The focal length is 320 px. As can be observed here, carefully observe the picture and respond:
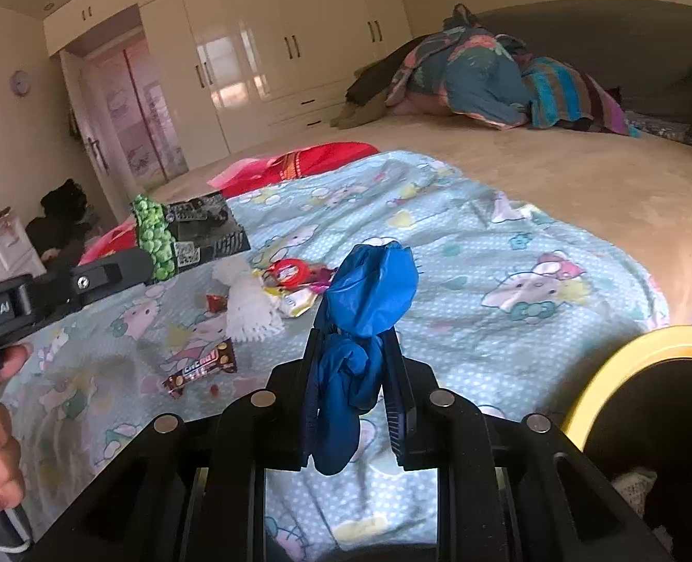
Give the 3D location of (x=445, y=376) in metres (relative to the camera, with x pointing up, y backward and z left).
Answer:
(-0.070, -0.217, -0.072)

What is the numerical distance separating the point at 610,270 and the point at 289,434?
0.353m

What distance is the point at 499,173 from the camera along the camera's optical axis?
57.8 cm

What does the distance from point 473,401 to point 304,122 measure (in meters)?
2.846

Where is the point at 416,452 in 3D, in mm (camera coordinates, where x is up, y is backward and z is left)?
(-41, -66, -16)

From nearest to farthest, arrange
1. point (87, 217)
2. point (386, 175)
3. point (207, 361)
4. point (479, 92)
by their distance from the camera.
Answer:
point (207, 361), point (386, 175), point (479, 92), point (87, 217)

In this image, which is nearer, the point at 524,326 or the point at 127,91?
the point at 524,326

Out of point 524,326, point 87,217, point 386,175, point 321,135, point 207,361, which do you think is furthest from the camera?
point 87,217

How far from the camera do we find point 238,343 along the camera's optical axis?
302 millimetres

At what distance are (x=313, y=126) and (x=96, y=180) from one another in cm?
201.7

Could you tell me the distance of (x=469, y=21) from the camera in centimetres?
132.2

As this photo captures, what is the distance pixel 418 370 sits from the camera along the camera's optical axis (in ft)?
0.305

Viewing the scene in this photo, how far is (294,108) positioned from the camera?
2.486m

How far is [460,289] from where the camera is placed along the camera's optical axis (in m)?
0.301

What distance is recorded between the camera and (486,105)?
2.700 ft

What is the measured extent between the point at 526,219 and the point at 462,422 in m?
0.346

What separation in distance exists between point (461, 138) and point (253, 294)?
2.783 ft

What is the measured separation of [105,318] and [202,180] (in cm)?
96.3

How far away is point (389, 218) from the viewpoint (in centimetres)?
41.8

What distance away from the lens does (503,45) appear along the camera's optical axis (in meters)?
0.989

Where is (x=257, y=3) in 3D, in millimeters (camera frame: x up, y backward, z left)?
(2349, -1865, 764)

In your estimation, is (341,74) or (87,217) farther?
(341,74)

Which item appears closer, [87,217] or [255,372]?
[255,372]
